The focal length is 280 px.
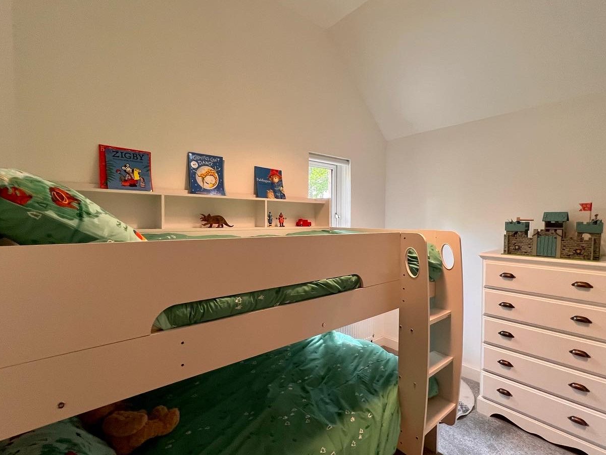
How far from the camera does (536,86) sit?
2108mm

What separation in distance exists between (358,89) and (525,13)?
141cm

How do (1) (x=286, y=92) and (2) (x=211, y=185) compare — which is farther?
(1) (x=286, y=92)

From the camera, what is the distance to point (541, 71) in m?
2.02

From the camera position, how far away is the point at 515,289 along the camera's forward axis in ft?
6.26

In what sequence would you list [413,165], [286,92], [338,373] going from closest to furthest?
[338,373] → [286,92] → [413,165]

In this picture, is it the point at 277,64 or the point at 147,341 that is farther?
the point at 277,64

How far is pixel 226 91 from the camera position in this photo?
206 cm

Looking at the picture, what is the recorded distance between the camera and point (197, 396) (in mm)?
1227

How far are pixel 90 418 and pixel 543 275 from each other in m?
2.50

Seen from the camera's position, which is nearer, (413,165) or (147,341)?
(147,341)

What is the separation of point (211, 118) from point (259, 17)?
3.08 feet

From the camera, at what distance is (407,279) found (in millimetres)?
1256

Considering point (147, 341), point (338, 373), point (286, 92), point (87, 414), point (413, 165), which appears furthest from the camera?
point (413, 165)

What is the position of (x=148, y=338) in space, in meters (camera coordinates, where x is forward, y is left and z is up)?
(0.66, 0.37, -0.27)

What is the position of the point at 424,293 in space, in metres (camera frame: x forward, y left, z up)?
(1.21, -0.53, -0.29)

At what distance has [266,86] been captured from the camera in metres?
2.27

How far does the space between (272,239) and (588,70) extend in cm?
253

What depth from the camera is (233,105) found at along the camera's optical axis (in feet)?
6.87

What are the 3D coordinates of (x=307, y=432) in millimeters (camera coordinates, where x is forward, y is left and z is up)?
(1023, -17, -756)

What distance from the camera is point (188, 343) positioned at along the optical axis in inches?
28.4

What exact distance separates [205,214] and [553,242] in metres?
2.40

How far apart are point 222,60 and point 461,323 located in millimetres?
2320
